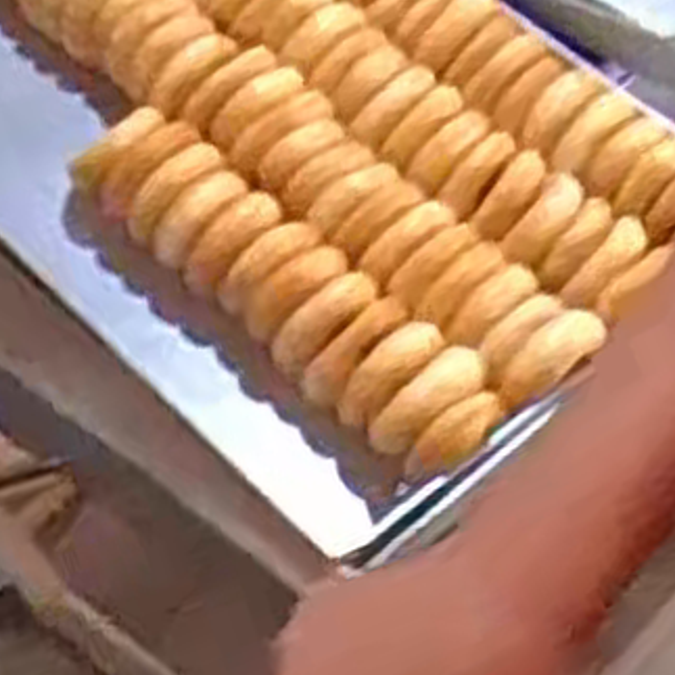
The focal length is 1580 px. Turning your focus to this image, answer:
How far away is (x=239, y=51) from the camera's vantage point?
3.377ft

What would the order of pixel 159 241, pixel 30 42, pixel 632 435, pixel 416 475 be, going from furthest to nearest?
pixel 30 42 > pixel 159 241 > pixel 416 475 > pixel 632 435

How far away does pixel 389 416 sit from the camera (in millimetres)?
886

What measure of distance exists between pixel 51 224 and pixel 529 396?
1.144 ft

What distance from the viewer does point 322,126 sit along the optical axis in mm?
998

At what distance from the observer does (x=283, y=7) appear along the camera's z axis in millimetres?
1058

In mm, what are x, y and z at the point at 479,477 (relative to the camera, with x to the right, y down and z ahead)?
(78, 77, 877)

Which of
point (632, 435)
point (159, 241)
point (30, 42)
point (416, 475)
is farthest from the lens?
point (30, 42)

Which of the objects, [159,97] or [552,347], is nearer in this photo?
[552,347]

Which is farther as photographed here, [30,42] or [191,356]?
[30,42]

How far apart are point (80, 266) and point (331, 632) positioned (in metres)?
0.53

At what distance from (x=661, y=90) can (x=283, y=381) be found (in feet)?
1.04

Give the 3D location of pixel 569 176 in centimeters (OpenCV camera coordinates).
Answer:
(14.4, -10.0, 98.4)

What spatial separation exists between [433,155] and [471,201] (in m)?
0.04

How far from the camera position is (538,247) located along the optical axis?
3.141 feet

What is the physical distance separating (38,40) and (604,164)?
403 mm

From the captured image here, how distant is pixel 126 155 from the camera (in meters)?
0.99

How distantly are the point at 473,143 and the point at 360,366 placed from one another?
7.20 inches

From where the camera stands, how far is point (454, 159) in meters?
0.99

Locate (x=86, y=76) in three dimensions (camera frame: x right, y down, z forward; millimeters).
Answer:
(-172, -180, 1074)

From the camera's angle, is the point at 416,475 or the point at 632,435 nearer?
the point at 632,435

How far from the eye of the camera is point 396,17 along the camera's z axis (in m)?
1.06

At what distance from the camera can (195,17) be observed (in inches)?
41.25
